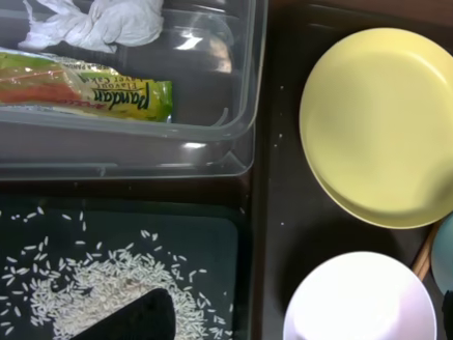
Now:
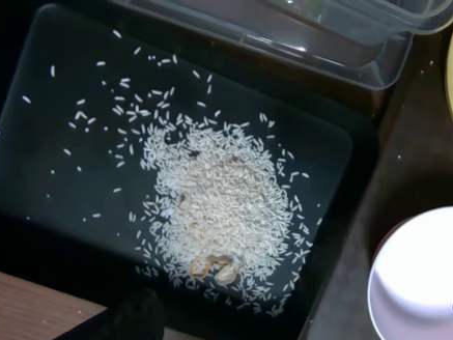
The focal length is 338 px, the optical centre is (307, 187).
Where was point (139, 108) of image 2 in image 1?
[15, 268]
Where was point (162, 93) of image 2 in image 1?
[36, 246]
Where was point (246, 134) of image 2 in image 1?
[133, 254]
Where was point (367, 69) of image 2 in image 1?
[227, 159]
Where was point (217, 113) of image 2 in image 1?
[98, 245]
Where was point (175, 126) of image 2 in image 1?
[59, 272]
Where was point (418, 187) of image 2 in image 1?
[309, 243]
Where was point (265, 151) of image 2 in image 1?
[157, 263]
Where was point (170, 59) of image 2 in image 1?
[36, 212]
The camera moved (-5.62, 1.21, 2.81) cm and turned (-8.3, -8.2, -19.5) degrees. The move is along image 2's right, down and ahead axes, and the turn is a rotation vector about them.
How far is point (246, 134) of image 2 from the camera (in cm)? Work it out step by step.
Match in image 1: (133, 254)
Lens distortion: small
With the camera's turn undone = (133, 254) rotated by (8.3, 8.2, 19.5) degrees = (187, 153)
Shift in x = 187 − 246 = -59 px
Pixels from centre = 187 − 307 = -120 px
Depth = (focal length × move right − pixels from centre × move ahead) / shift = (338 × (-5.62) − (-120) × 2.81) / (-59) = (-1899.56 − (-337.2)) / (-59) = -1562.36 / (-59) = 26.5 cm
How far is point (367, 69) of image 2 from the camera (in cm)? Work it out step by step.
Match in image 1: (227, 159)
Lens distortion: small
With the camera's turn undone = (227, 159) rotated by (8.3, 8.2, 19.5) degrees = (297, 93)
Shift in x = 297 − 367 = -70 px
Pixels from centre = 297 − 307 = -10 px
Depth = (focal length × move right − pixels from centre × move ahead) / shift = (338 × (-5.62) − (-10) × 2.81) / (-70) = (-1899.56 − (-28.1)) / (-70) = -1871.46 / (-70) = 26.7 cm
